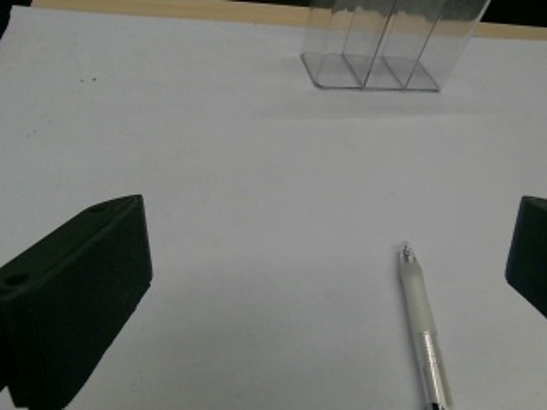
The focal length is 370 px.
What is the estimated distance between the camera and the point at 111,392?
15.0 cm

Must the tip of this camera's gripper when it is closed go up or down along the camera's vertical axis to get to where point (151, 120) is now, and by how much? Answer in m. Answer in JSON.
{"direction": "up", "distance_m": 0.059}

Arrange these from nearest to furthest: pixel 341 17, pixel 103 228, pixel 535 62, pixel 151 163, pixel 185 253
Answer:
pixel 103 228
pixel 185 253
pixel 151 163
pixel 341 17
pixel 535 62

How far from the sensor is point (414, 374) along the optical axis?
0.168 meters

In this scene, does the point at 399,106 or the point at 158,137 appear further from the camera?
the point at 399,106

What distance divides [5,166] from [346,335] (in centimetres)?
20.4

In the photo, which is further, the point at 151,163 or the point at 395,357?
the point at 151,163

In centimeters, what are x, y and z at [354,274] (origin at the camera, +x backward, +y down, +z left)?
(-20.0, 3.8, -4.5)

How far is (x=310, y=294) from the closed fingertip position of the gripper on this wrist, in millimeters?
90

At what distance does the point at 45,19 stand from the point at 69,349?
1.127 ft

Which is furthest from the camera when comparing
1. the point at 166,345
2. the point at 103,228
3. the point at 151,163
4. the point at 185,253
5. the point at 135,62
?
the point at 135,62

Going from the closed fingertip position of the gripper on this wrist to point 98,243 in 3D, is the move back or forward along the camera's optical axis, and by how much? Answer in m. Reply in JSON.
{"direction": "back", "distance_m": 0.037}

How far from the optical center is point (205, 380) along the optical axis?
0.156m

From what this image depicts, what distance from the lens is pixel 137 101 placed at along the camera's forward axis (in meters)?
0.269

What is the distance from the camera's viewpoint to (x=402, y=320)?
0.185 m

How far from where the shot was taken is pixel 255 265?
0.195 metres

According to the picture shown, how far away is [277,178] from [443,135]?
0.497ft

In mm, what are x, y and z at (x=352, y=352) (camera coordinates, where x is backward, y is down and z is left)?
(-171, 70, -38)

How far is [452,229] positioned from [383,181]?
0.178 feet

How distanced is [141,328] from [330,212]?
0.396 feet

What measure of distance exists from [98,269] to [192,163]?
170 mm

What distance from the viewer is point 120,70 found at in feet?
0.948

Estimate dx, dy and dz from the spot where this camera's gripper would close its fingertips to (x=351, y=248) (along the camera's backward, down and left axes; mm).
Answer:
(-100, 23, -26)

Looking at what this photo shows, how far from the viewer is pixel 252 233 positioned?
20.9 centimetres

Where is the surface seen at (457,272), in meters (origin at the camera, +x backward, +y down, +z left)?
(-0.208, 0.040, -0.108)

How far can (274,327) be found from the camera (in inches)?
6.90
